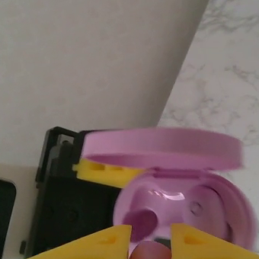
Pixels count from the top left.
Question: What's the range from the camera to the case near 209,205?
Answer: ~4.2 inches.

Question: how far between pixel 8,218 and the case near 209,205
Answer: ~3.6 inches.

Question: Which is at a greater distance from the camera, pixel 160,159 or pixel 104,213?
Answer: Pixel 104,213.

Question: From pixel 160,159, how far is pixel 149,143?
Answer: ~0.8 inches.

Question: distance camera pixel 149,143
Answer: ~3.5 inches.

